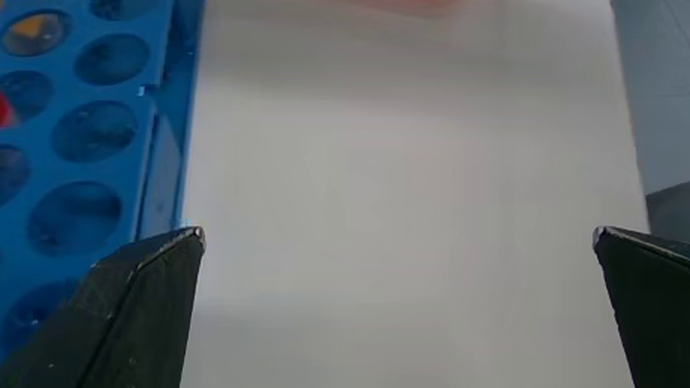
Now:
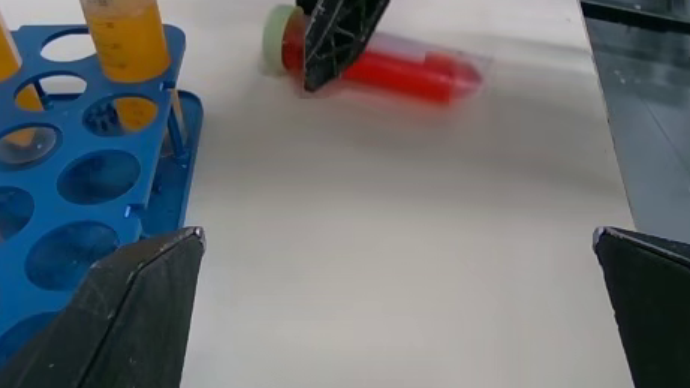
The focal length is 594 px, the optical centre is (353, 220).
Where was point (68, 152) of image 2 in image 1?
[79, 36]
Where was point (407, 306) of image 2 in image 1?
[406, 184]
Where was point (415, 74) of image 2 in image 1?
out of view
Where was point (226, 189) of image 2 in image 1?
[232, 77]
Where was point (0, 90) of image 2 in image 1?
out of view
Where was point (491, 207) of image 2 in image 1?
[489, 92]
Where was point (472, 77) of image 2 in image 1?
out of view
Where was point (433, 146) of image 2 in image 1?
[434, 32]
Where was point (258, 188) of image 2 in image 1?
[263, 75]
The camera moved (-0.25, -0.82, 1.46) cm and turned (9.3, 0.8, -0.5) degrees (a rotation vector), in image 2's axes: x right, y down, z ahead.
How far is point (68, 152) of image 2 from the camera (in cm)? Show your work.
In image 1: (79, 36)
Lens distortion: small
Corrected for the turn = (79, 36) rotated by (-9.3, -0.8, 0.5) degrees = (80, 134)
Disparity in y = 134 - 152 = -18 px
Pixels from centre = 134 - 220 = -86 px
Depth = (focal length * move down - pixels from centre * move ahead) / disparity = (594 * (-0.82) - (-86) * 1.46) / (-18) = (-487.08 - (-125.56)) / (-18) = -361.52 / (-18) = 20.1 cm
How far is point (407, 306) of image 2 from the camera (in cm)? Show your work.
In image 1: (406, 184)
Lens distortion: small
Corrected for the turn = (406, 184) rotated by (-9.3, -0.8, 0.5) degrees = (398, 281)
Disparity in y = 281 - 306 = -25 px
Pixels from centre = 281 - 220 = 61 px
Depth = (focal length * move down - pixels from centre * move ahead) / disparity = (594 * (-0.82) - 61 * 1.46) / (-25) = (-487.08 - 89.06) / (-25) = -576.14 / (-25) = 23.0 cm
